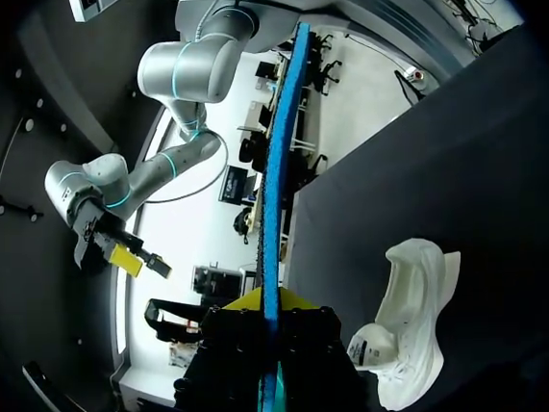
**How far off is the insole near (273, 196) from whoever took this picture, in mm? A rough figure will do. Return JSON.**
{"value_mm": 81}

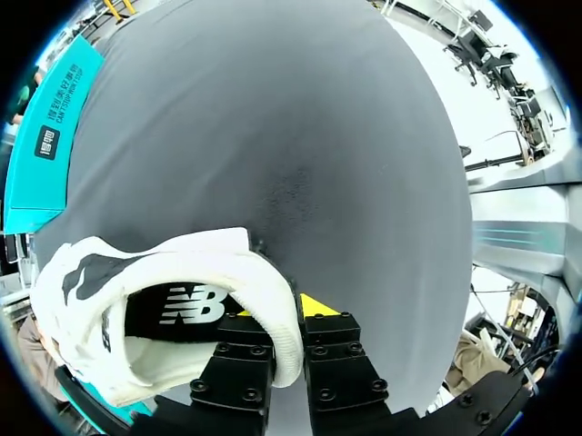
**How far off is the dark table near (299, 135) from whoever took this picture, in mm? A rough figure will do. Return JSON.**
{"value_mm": 178}

